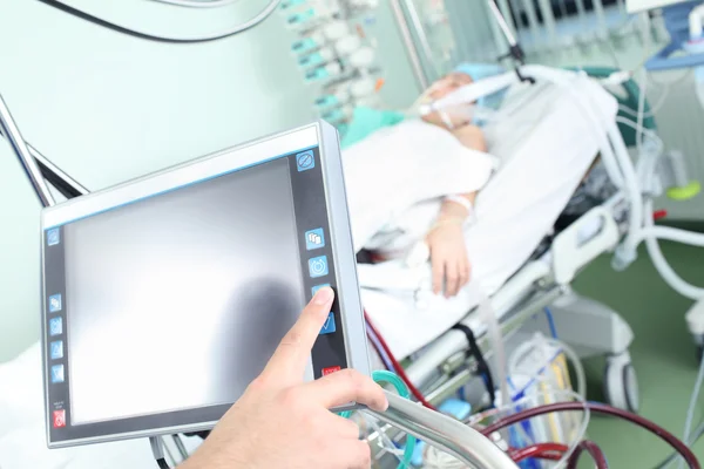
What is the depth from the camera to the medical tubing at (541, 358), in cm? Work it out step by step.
Edges: (507, 367), (582, 367)
True span parallel to the image plane ≈ 18.6 cm
Apparent span = 582 - 507 = 75 px
Focal length ≈ 600 px
Distance = focal length * true span / apparent span = 600 * 18.6 / 75 = 148.8 cm
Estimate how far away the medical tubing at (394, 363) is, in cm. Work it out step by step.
Edges: (363, 311), (434, 409)
True span parallel to the image plane ≈ 22.7 cm
Apparent span = sqrt((434 - 363)^2 + (409 - 311)^2) = 121 px
Distance = focal length * true span / apparent span = 600 * 22.7 / 121 = 112.6 cm
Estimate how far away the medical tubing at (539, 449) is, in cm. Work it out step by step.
Edges: (480, 431), (606, 468)
True span parallel to the image plane ≈ 25.3 cm
Apparent span = sqrt((606 - 480)^2 + (468 - 431)^2) = 131 px
Distance = focal length * true span / apparent span = 600 * 25.3 / 131 = 115.9 cm
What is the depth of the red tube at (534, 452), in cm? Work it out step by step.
Edges: (507, 453), (568, 450)
True span parallel to the image plane ≈ 10.8 cm
Apparent span = sqrt((568 - 507)^2 + (453 - 450)^2) = 61 px
Distance = focal length * true span / apparent span = 600 * 10.8 / 61 = 106.2 cm
